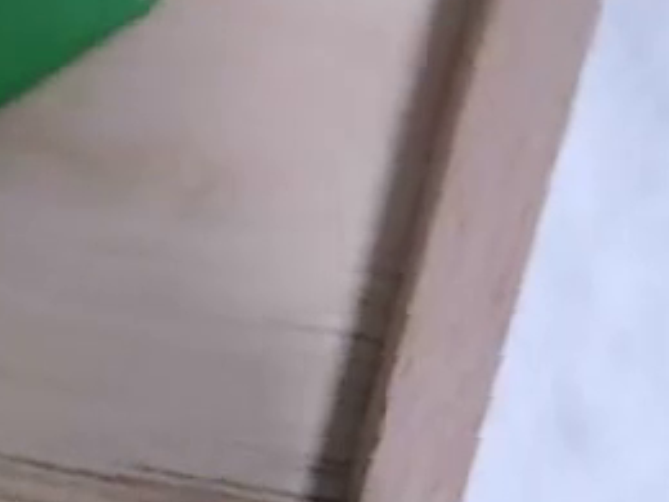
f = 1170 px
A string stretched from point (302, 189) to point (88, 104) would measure 0.9 inches.
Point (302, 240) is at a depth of 4.7 inches.
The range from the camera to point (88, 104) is 4.4 inches.
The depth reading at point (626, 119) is 4.9 inches.
